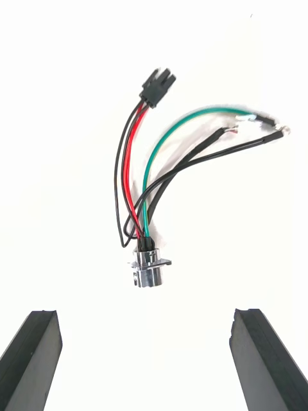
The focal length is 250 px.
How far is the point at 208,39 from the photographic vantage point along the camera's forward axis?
166mm

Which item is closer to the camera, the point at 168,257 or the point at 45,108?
the point at 45,108

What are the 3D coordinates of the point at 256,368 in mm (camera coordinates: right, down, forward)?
(34, 54, 81)

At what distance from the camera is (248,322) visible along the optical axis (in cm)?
9.2

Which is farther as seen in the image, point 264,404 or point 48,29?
point 48,29

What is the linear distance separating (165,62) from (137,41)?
0.023 meters

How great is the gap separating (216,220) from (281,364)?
0.150m

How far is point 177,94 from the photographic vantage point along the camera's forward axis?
0.178 metres

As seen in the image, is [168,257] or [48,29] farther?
[168,257]

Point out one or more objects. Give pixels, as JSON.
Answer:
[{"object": "red-black-green wire harness", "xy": [146, 192]}]

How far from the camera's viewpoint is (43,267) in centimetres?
22.8

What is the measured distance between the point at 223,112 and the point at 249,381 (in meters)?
0.163

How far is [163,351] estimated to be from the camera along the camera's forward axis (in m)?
0.280

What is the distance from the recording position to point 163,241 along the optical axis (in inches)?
8.84

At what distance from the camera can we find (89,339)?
10.51 inches

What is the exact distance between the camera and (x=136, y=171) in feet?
0.650

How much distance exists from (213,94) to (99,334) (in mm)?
253

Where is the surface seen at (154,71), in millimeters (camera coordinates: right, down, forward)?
(2, -90, 170)
